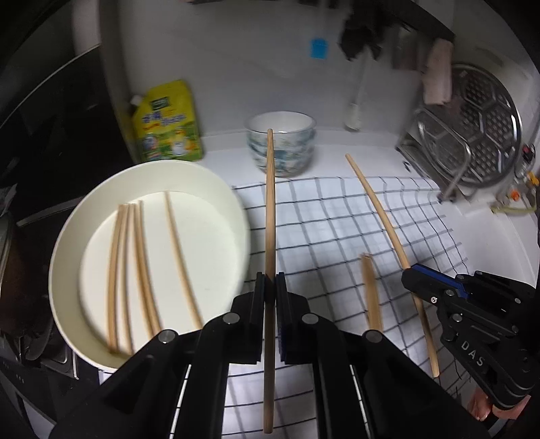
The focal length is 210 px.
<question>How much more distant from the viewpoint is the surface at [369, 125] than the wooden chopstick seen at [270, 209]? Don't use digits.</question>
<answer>Thirty centimetres</answer>
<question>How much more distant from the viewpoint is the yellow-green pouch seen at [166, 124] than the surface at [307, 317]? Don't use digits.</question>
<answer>Twenty-five centimetres</answer>
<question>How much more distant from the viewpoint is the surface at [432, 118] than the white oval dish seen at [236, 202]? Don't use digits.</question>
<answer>Twelve centimetres</answer>
